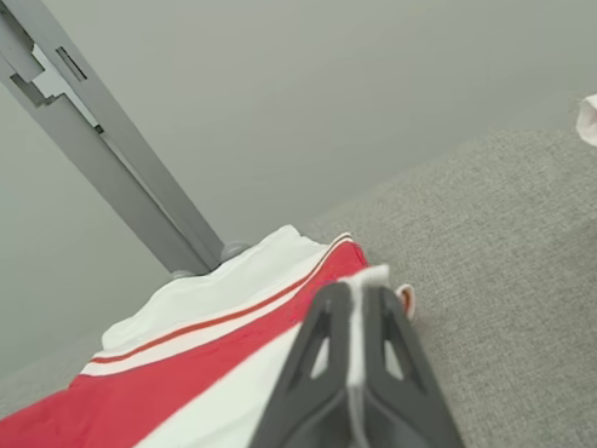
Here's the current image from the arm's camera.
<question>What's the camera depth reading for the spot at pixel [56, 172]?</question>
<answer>0.621 meters.</answer>
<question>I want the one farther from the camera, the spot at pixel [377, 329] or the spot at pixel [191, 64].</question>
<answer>The spot at pixel [191, 64].</answer>
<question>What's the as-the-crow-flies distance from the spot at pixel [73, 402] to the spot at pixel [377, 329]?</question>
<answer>0.248 meters.</answer>
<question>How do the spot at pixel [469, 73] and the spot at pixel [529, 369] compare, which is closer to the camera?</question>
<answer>The spot at pixel [529, 369].</answer>
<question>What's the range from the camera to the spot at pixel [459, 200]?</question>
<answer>0.291 meters.</answer>
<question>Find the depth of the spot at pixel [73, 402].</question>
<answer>0.295 meters.</answer>
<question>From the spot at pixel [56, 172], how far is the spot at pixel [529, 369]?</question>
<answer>0.547 meters.</answer>
